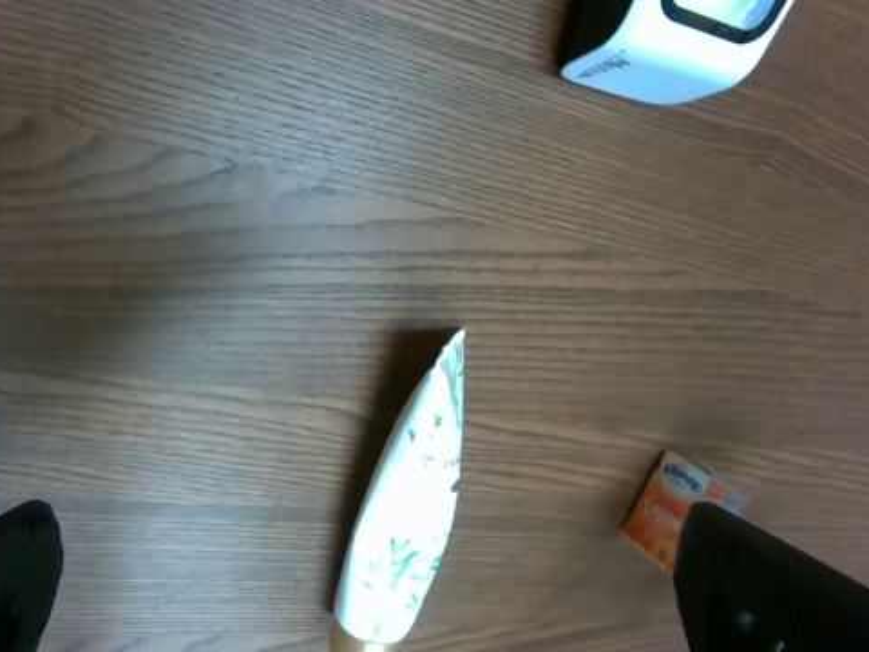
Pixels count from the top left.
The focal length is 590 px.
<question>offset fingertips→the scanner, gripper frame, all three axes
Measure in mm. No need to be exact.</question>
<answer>Right 157 millimeters; up 73 millimeters; forward 247 millimeters</answer>
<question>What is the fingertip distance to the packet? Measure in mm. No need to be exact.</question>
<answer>Approximately 417 millimeters</answer>
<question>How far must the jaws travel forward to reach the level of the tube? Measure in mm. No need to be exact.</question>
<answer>Approximately 182 millimeters</answer>
